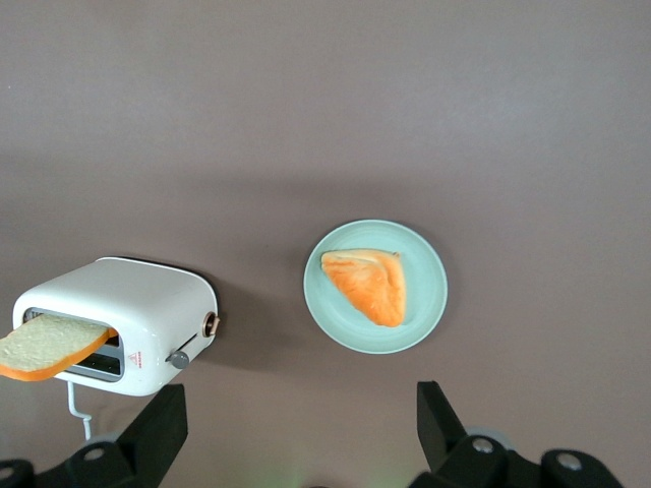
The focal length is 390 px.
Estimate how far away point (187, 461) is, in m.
0.733
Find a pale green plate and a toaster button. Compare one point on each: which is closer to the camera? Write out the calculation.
Pale green plate: at (427, 305), depth ≈ 54.8 cm
Toaster button: at (178, 360), depth ≈ 49.5 cm
Compare the depths: 49.5 < 54.8
Answer: toaster button
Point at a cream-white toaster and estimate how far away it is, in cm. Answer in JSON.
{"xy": [123, 321], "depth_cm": 47.7}
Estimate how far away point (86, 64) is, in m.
0.575
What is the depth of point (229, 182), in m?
0.576
